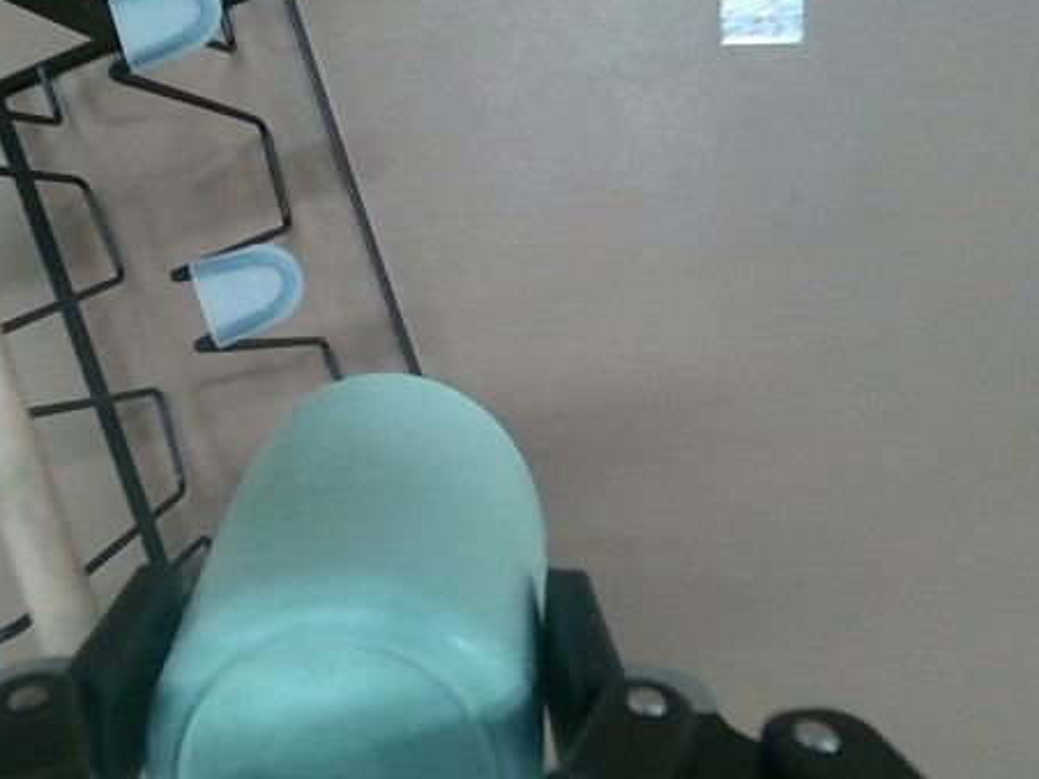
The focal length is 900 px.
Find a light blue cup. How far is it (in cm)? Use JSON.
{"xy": [346, 690], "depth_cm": 11.7}
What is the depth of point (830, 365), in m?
0.342
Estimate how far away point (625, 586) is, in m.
0.358
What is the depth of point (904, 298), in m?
0.337
